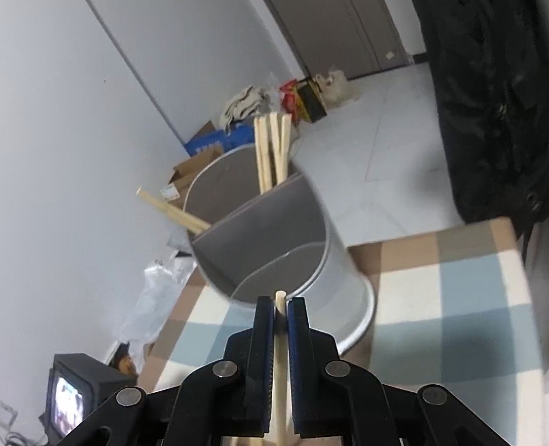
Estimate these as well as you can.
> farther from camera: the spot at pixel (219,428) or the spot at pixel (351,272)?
spot at pixel (351,272)
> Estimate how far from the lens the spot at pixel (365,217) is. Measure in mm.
1033
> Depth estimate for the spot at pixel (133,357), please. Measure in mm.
831
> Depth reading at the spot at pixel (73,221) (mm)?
937
